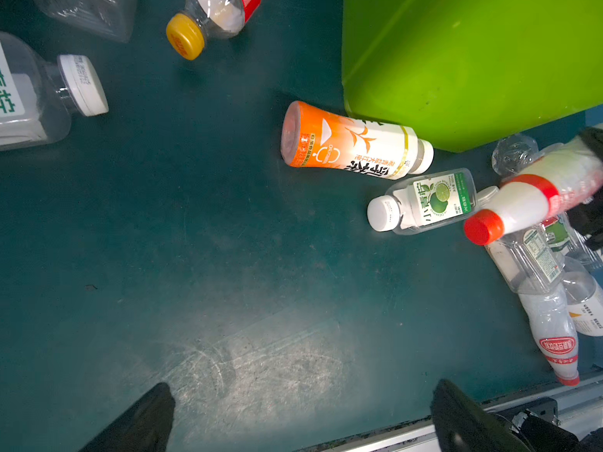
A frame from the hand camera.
Would the lime bottle at x=9, y=98 be in the half of this photo touching the neighbouring image if the neighbour went on the right?
No
To swap the places of the lime bottle at x=9, y=98 and the yellow cap at x=184, y=32, which way in the image must the yellow cap at x=184, y=32 move, right or left?
Left
